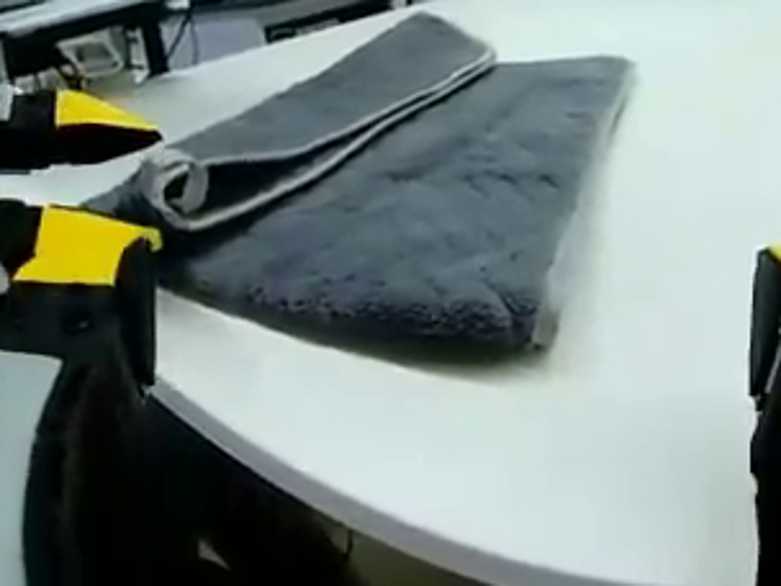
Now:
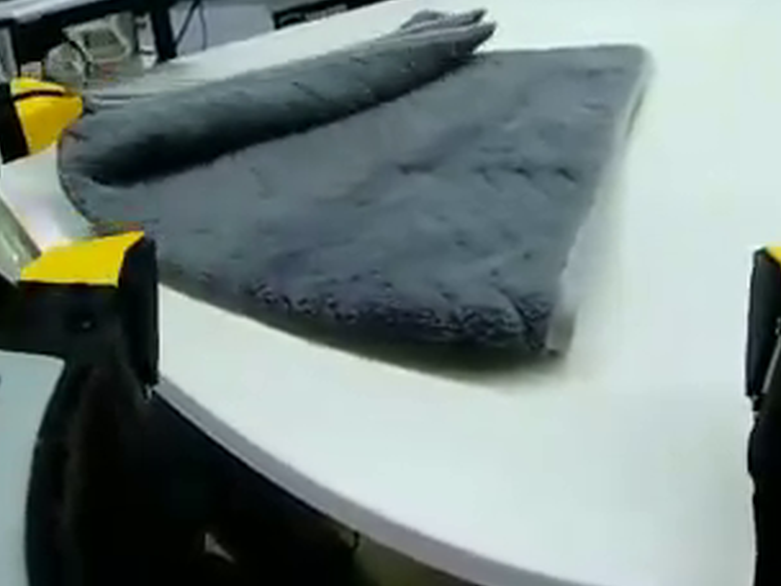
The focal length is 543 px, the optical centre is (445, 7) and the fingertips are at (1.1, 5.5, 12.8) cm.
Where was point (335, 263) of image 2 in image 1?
[329, 264]
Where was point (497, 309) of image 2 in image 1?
[486, 304]
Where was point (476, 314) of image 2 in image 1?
[466, 309]
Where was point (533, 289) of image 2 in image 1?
[520, 285]
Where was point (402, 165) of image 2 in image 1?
[391, 174]
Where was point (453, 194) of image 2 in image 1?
[441, 200]
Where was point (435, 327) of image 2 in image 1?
[426, 321]
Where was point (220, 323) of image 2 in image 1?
[217, 324]
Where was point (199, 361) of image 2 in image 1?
[195, 361]
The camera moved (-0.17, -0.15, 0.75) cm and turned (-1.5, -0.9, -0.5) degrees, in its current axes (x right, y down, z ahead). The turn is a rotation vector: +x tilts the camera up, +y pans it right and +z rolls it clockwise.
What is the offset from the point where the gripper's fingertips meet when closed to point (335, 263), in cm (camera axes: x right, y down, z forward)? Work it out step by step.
Same point in image 1: (329, 264)
Lens distortion: too large to triangulate
Depth by eye ≈ 17.3 cm
Right of the camera ≈ -3.9 cm
Down from the camera ≈ 9.0 cm
Offset = (right, down, depth) − fingertips = (-3.9, 9.0, 17.3) − (1.1, 5.5, 12.8) = (-5.0, 3.5, 4.5) cm
Would closing now pinch that exact spot? no
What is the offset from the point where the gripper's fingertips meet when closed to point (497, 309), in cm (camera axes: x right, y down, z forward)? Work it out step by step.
Same point in image 1: (486, 304)
Lens distortion: noticeable, but triangulation still works here
Corrected for the turn = (486, 304) rotated by (1.5, 0.9, 0.5) degrees = (491, 287)
Shift in y = 287 − 309 = -22 px
Pixels from centre = 287 − 7 = 280 px
Depth = (focal length × move down − pixels from centre × move ahead) / shift = (543 × (-0.15) − 280 × 0.75) / (-22) = (-81.45 − 210) / (-22) = -291.45 / (-22) = 13.2 cm
Right of the camera ≈ 1.4 cm
Down from the camera ≈ 8.3 cm
Offset = (right, down, depth) − fingertips = (1.4, 8.3, 13.2) − (1.1, 5.5, 12.8) = (0.3, 2.8, 0.4) cm
Would closing now pinch that exact spot? no
